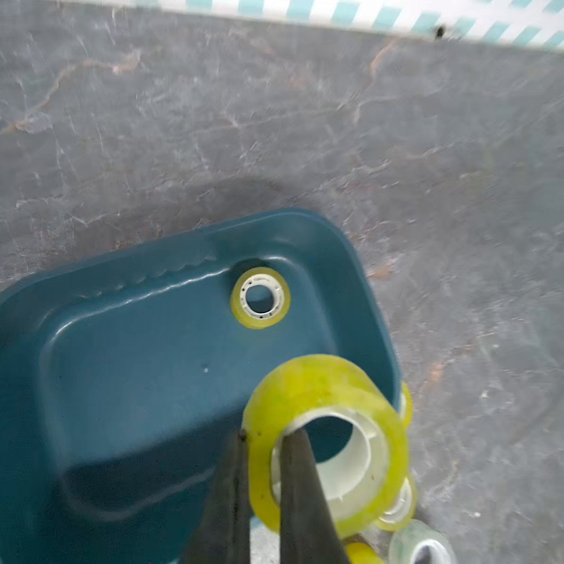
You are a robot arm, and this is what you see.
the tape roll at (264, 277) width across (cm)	4.9
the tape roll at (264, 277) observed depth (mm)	260
